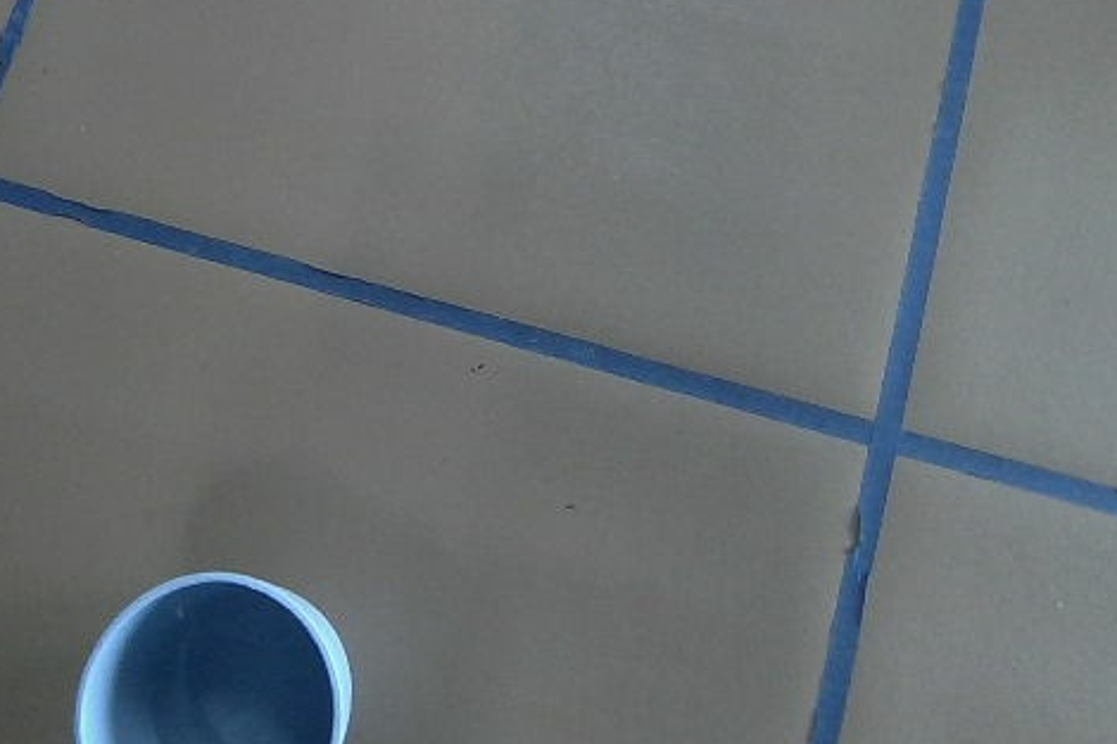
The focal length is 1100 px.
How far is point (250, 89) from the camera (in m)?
0.476
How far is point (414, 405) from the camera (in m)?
0.437
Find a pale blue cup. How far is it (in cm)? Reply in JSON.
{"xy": [217, 685], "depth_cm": 41.0}
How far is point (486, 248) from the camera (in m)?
0.452
